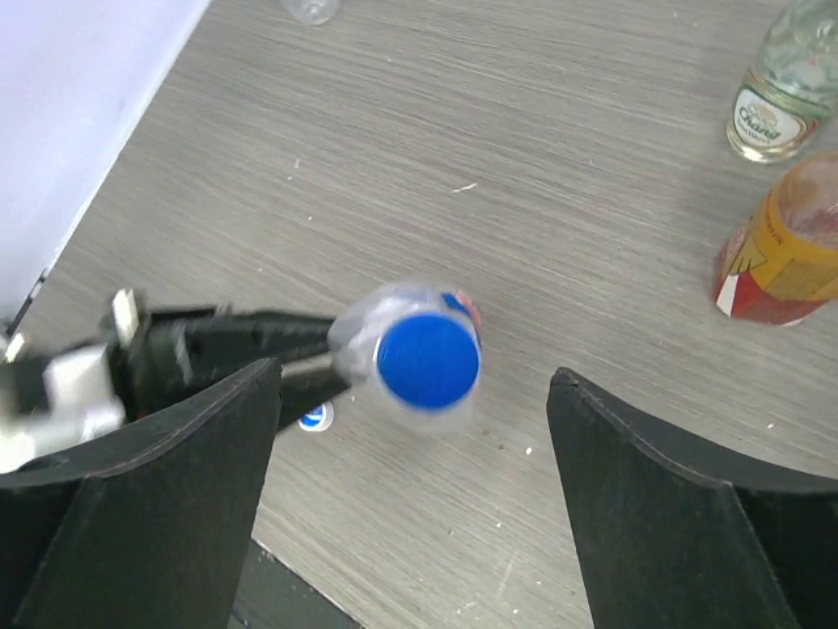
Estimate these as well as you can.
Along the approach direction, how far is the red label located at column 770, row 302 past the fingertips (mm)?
Roughly 138 mm.

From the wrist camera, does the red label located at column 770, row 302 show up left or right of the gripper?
Right.

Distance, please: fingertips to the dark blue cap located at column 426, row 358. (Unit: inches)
Roughly 0.3 in.

